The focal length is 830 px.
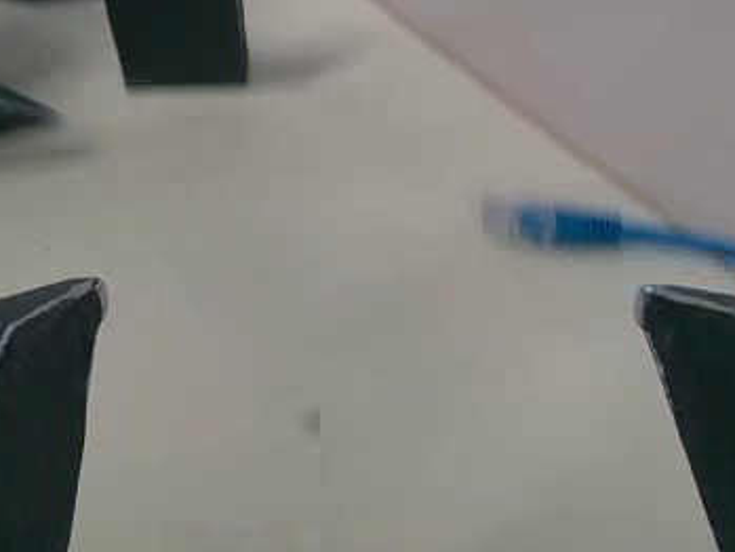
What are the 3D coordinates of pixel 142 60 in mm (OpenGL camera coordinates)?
(-76, 72, -270)

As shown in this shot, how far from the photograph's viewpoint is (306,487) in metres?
0.199

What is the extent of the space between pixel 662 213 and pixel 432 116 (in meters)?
0.080

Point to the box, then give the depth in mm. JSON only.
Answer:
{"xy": [173, 3], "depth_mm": 254}

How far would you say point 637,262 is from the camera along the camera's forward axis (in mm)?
247

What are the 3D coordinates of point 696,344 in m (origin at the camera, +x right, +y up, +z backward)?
(0.035, -0.007, -0.092)

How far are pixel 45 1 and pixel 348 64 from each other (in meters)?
0.112

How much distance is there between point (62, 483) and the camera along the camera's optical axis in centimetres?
8.3

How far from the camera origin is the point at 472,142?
276 mm

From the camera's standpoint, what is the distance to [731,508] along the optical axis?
0.086 meters

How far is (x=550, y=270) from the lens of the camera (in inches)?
9.60

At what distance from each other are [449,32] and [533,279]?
0.384 feet

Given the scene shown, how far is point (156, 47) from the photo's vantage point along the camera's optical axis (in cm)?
26.7

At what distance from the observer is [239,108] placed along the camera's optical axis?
0.918 feet

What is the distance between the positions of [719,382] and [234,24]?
0.214 meters
